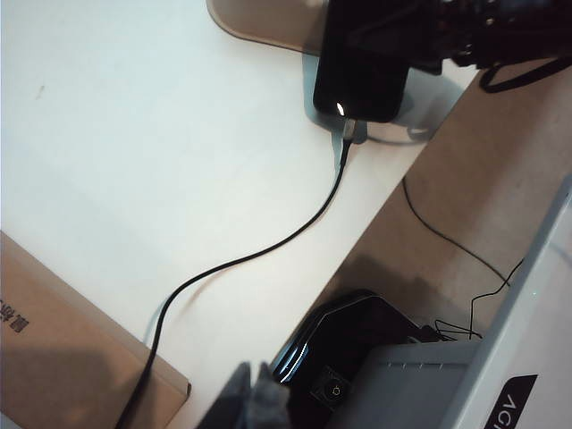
### Which is closer to the camera if you compare the spot at pixel column 247, row 65 and the spot at pixel column 105, row 253? Answer in JSON.
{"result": "spot at pixel column 105, row 253"}

### Which is closer to the camera if you compare the spot at pixel column 255, row 133 and the spot at pixel column 452, row 137? Answer in JSON.
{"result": "spot at pixel column 255, row 133"}

### The spot at pixel column 182, row 297 is how far from the camera, in cm? Answer in JSON.
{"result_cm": 33.5}

### Depth to the spot at pixel column 104, row 86, please. Use cm. Answer in JSON.
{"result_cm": 36.0}

### What is the depth value of the spot at pixel column 76, row 32, in cm? Answer in JSON.
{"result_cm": 36.5}

